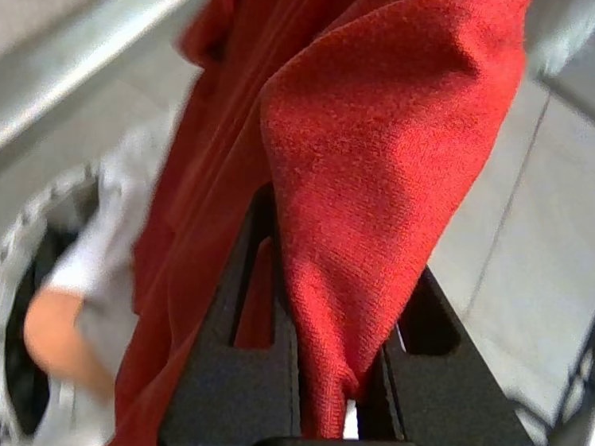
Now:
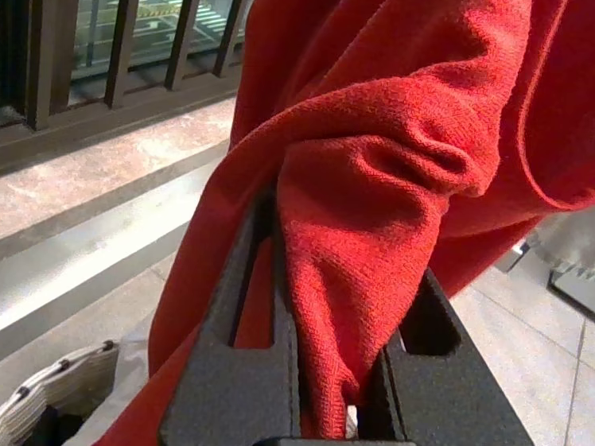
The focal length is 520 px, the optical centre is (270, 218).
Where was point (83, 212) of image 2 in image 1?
[42, 36]
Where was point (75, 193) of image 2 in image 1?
[30, 17]
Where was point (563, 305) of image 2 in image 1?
[532, 86]
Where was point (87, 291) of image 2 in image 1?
[65, 107]
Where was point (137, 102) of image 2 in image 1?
out of view
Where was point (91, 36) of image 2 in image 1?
out of view
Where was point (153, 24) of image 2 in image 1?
out of view
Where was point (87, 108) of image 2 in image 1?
out of view
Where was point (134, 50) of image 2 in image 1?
out of view
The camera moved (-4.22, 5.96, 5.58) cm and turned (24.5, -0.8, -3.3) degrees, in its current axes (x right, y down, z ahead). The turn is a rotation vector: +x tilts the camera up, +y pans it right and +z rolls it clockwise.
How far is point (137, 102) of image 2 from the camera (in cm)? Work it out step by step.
Match in image 1: out of view, so can't triangulate
Depth ~ 80.5 cm
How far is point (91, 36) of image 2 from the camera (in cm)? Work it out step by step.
Match in image 1: out of view, so can't triangulate
Depth ~ 71.9 cm
